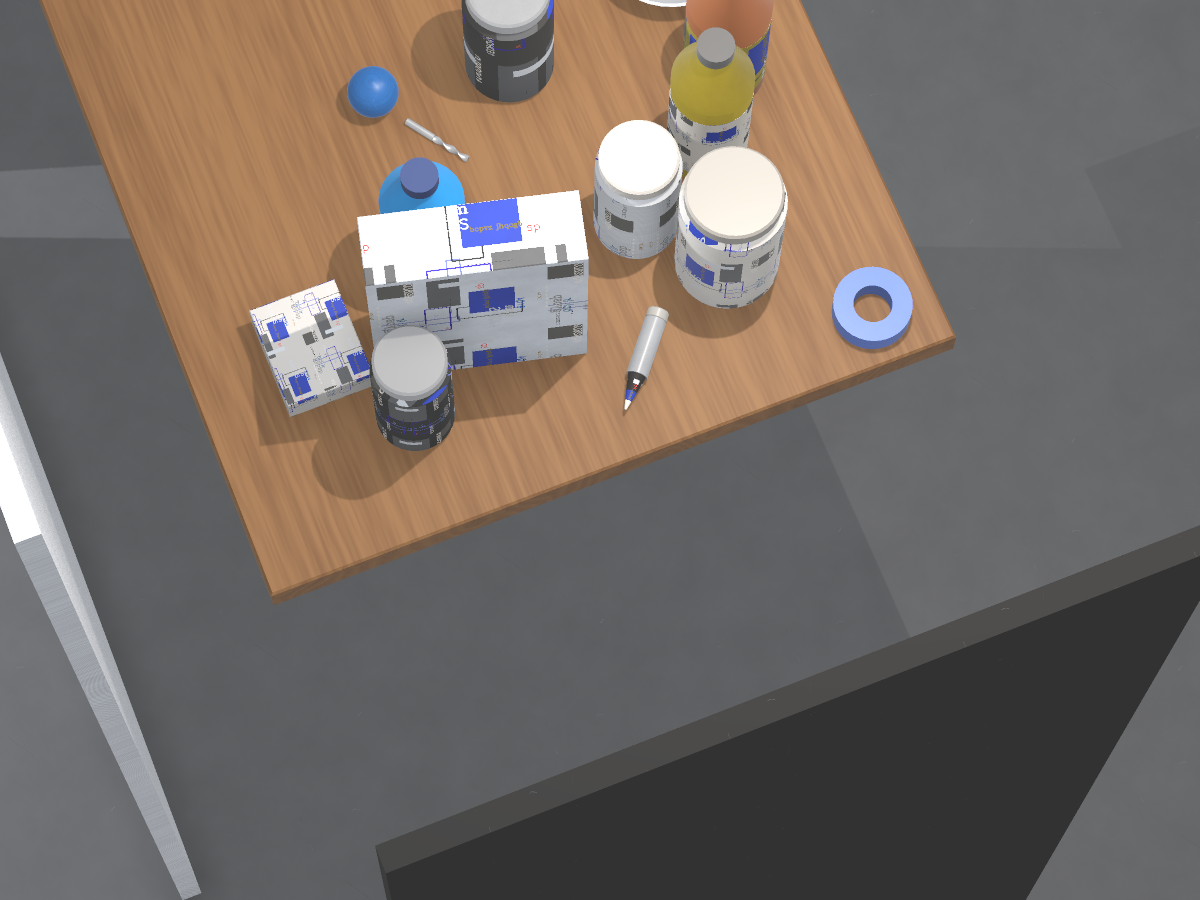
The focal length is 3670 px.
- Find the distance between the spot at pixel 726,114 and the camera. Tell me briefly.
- Estimated at 9.6 feet.
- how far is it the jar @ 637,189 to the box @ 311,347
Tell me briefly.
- 1.0 feet or so.
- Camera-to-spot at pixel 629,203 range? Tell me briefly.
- I'd estimate 9.5 feet.
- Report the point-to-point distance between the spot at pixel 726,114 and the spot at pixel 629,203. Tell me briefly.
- roughly 0.3 feet
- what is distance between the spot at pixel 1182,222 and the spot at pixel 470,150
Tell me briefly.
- About 3.8 feet.
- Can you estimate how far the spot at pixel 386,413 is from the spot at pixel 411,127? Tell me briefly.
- Roughly 0.9 feet.
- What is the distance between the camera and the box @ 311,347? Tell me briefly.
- Maybe 9.7 feet.
